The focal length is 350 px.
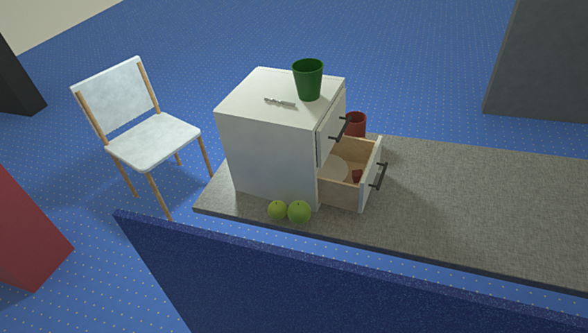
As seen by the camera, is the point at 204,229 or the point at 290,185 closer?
the point at 204,229

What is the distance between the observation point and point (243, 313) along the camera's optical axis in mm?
1020

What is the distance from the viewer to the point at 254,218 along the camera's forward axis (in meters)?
1.113

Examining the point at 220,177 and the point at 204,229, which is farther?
the point at 220,177

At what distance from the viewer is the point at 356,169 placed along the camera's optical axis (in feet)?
3.972

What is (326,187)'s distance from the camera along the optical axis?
1.056 metres

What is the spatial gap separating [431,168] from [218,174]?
760 millimetres

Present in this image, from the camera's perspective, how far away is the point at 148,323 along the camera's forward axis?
172.5 cm

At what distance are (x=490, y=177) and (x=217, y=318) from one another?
1010mm

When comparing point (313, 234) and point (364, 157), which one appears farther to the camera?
point (364, 157)

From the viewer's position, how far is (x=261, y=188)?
1.144m

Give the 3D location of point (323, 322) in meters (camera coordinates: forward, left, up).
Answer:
(0.890, -0.075, -0.400)

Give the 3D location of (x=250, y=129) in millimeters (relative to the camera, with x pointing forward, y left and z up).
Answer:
(980, 122, 104)

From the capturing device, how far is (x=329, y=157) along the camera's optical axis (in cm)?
124.3

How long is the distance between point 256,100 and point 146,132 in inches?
54.27

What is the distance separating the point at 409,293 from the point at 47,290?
80.62 inches

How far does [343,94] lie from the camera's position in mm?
1058
